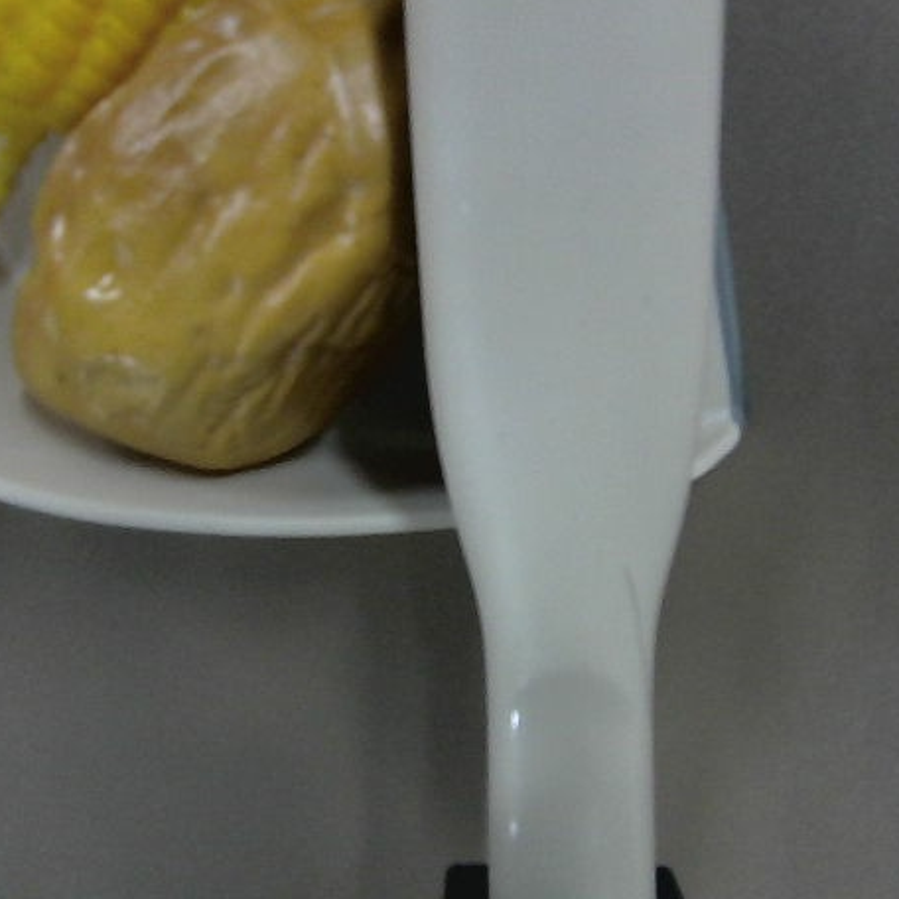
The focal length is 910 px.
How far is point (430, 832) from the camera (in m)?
0.195
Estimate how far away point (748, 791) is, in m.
0.183
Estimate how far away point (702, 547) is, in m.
0.180
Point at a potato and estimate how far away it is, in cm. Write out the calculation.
Pixel: (219, 278)
Opposite edges: (213, 0), (213, 468)
Size in the image = 468 - 0 = 468 px
Actual size ≈ 7.0 cm
Distance = focal length × actual size / size in the image = 910 × 7.0 / 468 = 13.6 cm
